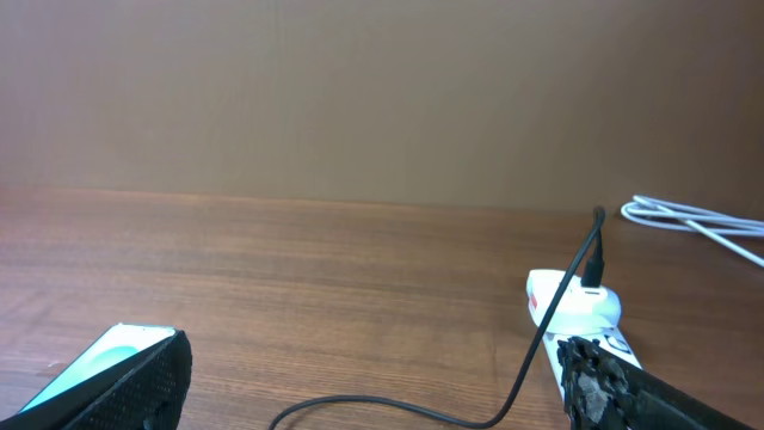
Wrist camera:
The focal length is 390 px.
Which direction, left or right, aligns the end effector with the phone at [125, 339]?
left
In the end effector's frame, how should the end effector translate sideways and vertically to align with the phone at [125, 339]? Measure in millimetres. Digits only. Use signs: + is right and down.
-231, 179
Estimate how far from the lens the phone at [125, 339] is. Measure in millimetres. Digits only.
350
